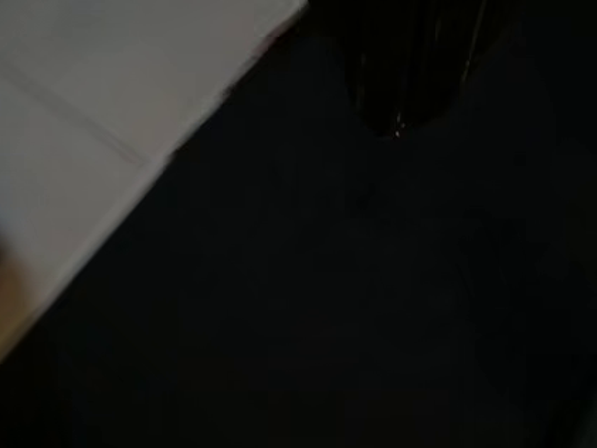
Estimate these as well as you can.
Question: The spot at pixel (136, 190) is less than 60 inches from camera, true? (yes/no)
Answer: Yes

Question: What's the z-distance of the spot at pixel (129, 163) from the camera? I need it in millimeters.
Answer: Around 745 millimeters

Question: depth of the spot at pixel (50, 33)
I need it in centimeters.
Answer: Around 90.5 centimeters

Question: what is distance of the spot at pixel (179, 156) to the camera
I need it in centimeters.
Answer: Around 71.1 centimeters

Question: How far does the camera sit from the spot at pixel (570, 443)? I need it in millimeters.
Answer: Around 427 millimeters

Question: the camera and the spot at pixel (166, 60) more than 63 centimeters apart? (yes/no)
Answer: Yes

